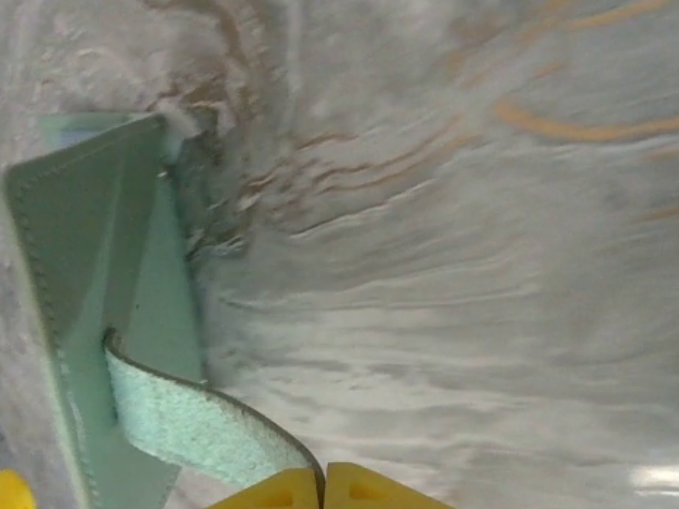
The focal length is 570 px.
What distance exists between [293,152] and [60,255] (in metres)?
0.058

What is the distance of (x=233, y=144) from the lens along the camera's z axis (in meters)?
0.153

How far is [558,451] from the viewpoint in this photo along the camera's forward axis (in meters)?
0.109

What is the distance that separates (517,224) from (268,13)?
0.074 m

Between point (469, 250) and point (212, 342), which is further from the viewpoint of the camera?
point (212, 342)

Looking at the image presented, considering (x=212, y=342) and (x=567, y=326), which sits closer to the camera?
(x=567, y=326)

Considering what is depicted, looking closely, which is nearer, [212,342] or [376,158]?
[376,158]

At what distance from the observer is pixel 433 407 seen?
128 mm

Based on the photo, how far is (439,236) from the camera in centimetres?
11.4

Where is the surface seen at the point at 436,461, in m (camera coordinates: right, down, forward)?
(0.023, 0.049, 0.132)

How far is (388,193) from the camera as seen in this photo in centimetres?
12.1

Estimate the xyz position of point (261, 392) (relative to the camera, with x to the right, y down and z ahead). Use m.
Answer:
(-0.025, 0.044, 0.178)

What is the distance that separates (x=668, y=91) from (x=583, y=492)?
2.84 inches

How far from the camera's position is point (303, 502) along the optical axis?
77mm

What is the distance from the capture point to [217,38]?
14.6 centimetres

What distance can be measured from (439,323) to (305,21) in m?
0.070

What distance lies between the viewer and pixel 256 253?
15.9 cm
